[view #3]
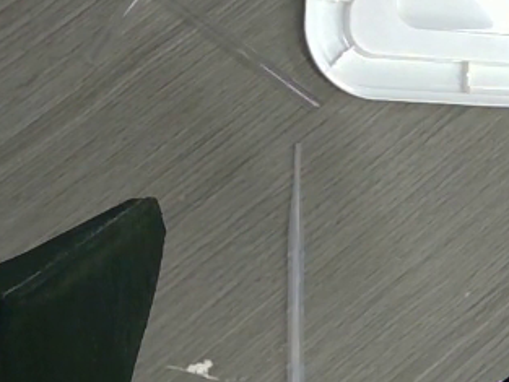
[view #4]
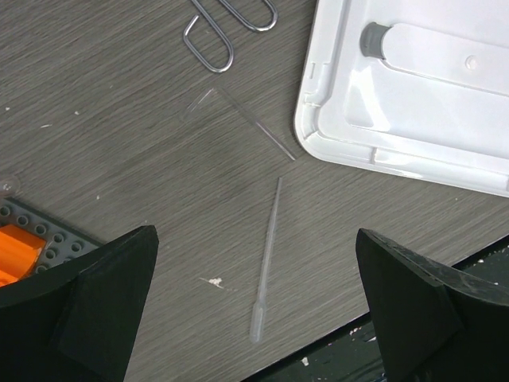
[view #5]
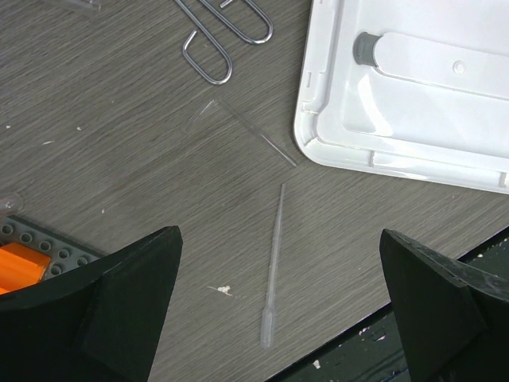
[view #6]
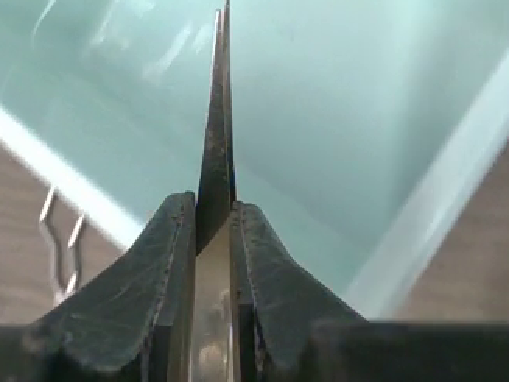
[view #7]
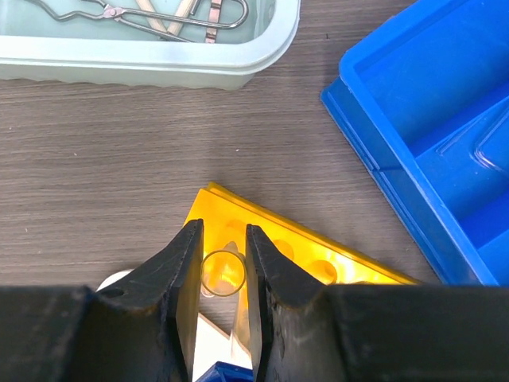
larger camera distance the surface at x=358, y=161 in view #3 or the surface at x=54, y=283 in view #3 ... surface at x=358, y=161 in view #3
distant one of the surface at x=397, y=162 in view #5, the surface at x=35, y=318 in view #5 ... surface at x=397, y=162 in view #5
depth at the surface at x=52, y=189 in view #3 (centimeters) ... 32.7
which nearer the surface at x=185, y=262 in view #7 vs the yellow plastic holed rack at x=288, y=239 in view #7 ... surface at x=185, y=262 in view #7
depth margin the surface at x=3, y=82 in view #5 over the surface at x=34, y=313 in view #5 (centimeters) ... 23.4
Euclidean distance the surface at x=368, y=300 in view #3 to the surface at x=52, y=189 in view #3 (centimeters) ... 15.1
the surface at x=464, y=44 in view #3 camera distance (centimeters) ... 31.4
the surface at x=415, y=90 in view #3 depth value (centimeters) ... 31.5
